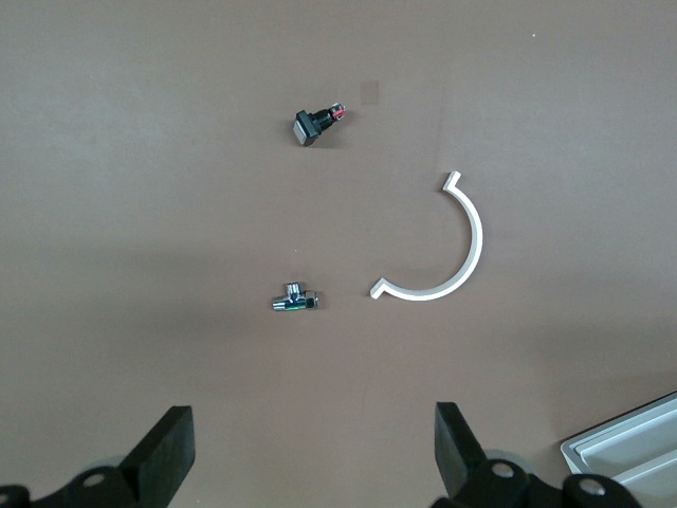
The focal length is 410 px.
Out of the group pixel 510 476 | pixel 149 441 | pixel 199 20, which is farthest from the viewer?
pixel 199 20

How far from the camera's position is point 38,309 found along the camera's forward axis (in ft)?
1.853

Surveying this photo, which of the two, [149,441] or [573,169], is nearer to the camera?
[149,441]

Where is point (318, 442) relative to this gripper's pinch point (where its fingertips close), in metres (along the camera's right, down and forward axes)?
(-0.023, 0.207, 0.432)

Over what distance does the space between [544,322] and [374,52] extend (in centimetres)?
42.4

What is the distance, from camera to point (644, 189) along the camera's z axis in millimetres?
535

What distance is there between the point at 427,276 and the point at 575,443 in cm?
32.2

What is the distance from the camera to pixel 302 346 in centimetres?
57.2

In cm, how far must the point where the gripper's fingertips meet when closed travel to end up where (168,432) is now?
5.7

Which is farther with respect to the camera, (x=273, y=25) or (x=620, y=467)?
(x=620, y=467)

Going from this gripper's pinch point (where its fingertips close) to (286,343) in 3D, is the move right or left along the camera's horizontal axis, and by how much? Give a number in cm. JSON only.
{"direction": "left", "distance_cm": 6.7}

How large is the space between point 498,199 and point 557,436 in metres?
0.359

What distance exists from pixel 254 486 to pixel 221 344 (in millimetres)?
226

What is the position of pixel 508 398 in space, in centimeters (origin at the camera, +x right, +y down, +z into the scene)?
(23.8, 20.0, 58.3)

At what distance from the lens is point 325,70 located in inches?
20.21

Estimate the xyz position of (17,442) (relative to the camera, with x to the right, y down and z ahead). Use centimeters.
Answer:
(-47.6, 27.0, 59.8)

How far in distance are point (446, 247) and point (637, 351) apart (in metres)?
0.312

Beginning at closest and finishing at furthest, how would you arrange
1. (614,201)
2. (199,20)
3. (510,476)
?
(510,476) → (199,20) → (614,201)

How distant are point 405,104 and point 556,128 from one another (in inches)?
7.78

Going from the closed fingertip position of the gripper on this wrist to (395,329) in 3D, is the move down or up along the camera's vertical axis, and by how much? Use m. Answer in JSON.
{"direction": "down", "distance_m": 0.036}

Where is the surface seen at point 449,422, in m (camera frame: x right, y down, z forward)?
(0.034, 0.053, 0.131)

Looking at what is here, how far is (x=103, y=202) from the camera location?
54.1cm

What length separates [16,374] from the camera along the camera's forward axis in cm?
58.0

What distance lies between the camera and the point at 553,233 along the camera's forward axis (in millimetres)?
545

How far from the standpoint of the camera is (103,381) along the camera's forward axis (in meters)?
0.582

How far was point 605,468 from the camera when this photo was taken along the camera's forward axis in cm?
56.1
